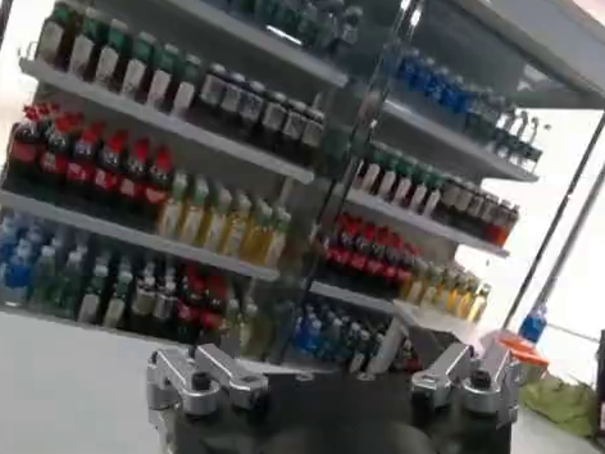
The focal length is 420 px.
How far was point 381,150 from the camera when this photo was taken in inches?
60.95

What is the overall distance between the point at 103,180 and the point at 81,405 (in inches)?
35.70

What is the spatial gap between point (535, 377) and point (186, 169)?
4.266 ft

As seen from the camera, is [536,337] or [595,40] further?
[595,40]

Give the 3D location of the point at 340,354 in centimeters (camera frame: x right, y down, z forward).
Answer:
(14.5, 49.2, 162.6)

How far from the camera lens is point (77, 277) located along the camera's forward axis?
1.254 metres

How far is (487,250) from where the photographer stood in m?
1.812

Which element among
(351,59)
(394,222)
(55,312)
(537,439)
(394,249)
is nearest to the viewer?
(537,439)

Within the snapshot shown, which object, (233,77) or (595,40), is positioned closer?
(233,77)

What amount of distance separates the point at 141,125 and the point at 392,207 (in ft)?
3.115

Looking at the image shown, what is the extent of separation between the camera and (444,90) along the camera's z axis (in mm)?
1593

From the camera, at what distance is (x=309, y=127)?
143.5 centimetres

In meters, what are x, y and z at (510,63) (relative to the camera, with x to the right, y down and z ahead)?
(0.799, -0.626, 1.619)

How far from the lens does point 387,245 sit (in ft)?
5.328

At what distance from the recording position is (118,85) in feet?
4.010

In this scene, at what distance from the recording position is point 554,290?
289.8 cm

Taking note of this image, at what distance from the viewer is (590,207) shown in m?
2.776

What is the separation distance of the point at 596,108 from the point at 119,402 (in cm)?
199.5

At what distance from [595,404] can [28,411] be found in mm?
1119

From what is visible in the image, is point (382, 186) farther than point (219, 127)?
Yes

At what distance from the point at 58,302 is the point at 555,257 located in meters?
2.879

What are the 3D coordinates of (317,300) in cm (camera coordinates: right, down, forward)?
(6.0, 30.4, 174.3)

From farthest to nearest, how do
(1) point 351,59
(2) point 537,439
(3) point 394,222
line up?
(3) point 394,222
(1) point 351,59
(2) point 537,439
